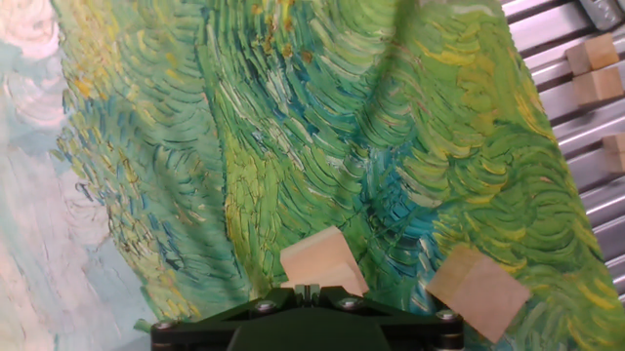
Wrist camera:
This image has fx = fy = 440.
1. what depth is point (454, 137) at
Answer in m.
Approx. 0.459 m
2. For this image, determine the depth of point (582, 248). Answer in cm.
Approx. 46.5 cm
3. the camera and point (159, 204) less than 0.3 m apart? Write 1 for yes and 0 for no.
0
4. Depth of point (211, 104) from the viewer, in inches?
Approx. 17.4 in
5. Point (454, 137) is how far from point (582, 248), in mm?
Approx. 178 mm
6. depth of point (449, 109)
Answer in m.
Approx. 0.459 m
